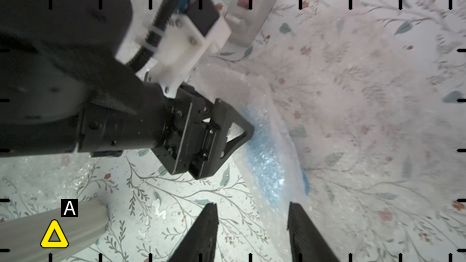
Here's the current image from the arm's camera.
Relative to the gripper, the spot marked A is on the left.
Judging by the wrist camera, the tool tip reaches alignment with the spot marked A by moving down.
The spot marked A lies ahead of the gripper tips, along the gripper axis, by 63 millimeters.
